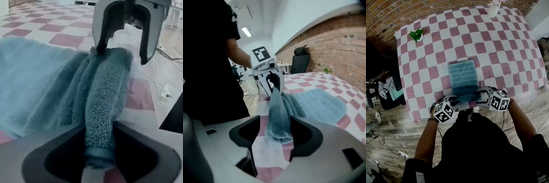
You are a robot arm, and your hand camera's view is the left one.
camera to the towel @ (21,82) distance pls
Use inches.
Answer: It's roughly 6.4 in from the lens.
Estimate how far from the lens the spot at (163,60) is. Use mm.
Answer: Depth: 1658 mm.
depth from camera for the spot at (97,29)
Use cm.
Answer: Depth: 15.9 cm.
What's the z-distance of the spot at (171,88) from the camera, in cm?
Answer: The camera is 126.7 cm from the spot at (171,88).
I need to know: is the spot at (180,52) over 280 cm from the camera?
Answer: No.
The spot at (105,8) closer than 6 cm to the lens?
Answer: No.
